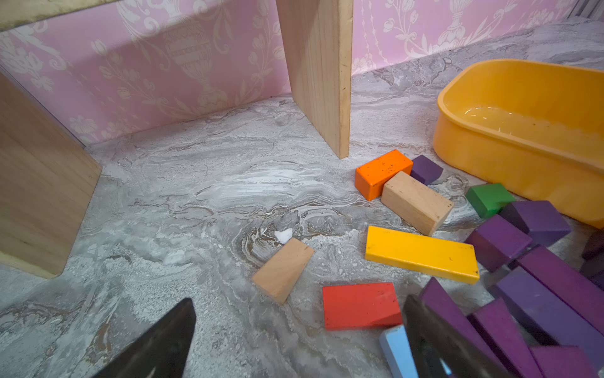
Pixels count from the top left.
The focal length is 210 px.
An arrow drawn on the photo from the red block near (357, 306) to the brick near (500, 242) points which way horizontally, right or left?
right

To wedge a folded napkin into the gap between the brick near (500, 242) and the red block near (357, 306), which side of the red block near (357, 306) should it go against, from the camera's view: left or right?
right

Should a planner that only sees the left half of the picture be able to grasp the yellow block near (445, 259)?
no

